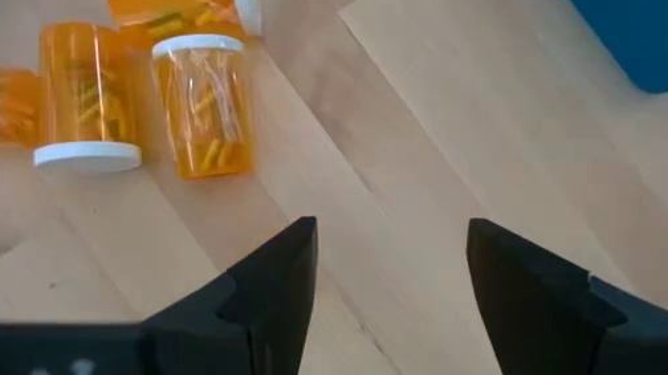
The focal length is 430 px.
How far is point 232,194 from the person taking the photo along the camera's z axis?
238mm

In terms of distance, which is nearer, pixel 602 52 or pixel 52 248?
pixel 52 248

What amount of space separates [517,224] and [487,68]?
3.73 inches

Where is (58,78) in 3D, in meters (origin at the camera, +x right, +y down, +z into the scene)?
(-0.128, -0.051, 0.203)

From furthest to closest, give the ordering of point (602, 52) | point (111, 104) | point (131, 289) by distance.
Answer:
point (602, 52) → point (131, 289) → point (111, 104)

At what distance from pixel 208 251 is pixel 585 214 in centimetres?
21.9

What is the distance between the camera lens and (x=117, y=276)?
23.3cm

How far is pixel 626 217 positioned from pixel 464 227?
10.2 cm

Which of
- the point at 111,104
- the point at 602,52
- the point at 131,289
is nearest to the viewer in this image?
the point at 111,104

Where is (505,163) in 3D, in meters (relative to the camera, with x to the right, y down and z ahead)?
(0.102, -0.014, 0.249)

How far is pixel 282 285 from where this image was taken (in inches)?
3.07

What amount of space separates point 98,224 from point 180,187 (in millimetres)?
46

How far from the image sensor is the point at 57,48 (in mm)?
204

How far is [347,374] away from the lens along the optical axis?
23.8cm

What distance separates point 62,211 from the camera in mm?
233

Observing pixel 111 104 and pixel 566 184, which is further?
pixel 566 184

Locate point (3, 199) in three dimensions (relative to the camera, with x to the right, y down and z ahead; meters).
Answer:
(-0.173, 0.006, 0.231)

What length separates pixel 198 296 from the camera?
6.9cm

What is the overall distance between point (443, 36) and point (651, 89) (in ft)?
0.427

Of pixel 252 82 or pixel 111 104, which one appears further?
pixel 252 82

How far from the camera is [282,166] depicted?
0.241m

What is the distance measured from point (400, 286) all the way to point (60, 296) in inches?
7.09

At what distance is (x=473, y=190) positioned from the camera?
0.247 m
